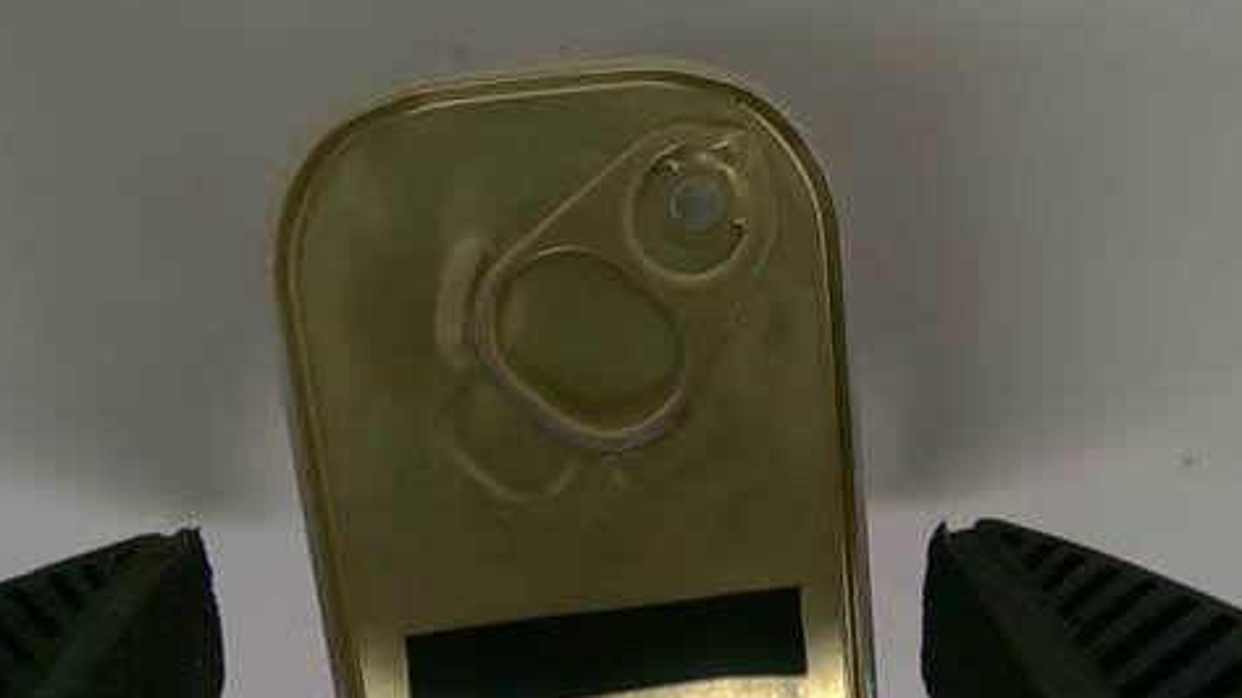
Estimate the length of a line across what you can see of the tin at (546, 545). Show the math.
Actual span ≈ 6.0 cm
Edge pixels: (313, 567), (862, 516)
Span in pixels = √((862 - 313)² + (567 - 516)²) = 551 px
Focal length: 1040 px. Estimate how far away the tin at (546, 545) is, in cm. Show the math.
Depth = focal length × actual span / span in pixels = 1040 × 6.0 / 551 = 11.3 cm
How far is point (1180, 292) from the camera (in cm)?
15.2
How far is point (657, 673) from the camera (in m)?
0.113
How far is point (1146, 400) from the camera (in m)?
0.156
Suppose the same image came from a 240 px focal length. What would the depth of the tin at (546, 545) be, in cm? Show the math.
Depth = focal length × actual span / span in pixels = 240 × 6.0 / 551 = 2.6 cm
